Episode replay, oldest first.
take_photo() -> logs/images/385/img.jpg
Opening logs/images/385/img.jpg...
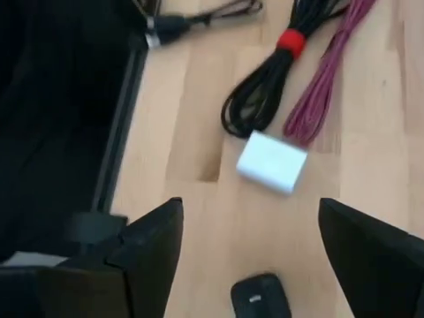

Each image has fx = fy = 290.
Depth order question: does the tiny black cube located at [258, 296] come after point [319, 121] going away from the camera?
no
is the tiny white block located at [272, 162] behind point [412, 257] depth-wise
yes
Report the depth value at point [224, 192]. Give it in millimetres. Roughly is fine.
around 226 millimetres
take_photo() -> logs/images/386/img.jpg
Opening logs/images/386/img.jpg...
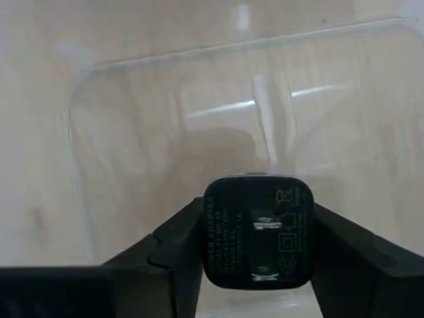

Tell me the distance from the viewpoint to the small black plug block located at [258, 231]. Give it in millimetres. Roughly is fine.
around 79 millimetres
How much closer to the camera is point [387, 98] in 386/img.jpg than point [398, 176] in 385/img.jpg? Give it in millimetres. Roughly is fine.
68 millimetres
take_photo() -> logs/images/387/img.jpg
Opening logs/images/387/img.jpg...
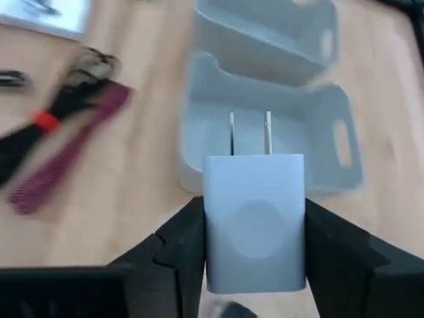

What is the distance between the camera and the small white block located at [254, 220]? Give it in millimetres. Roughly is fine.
around 87 millimetres
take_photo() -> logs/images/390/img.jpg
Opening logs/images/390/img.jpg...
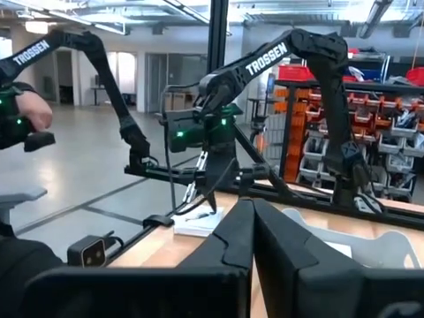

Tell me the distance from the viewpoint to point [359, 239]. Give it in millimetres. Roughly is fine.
around 451 millimetres
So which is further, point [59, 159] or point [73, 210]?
point [59, 159]
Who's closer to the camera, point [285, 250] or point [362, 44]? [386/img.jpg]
point [285, 250]
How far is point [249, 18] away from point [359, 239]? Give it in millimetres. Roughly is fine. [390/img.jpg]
around 4626 millimetres
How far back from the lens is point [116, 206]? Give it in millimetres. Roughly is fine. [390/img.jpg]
around 2429 millimetres
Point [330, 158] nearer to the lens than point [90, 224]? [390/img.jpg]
yes
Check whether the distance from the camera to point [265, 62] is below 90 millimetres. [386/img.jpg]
no
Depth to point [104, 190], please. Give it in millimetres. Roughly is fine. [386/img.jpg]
around 134 millimetres
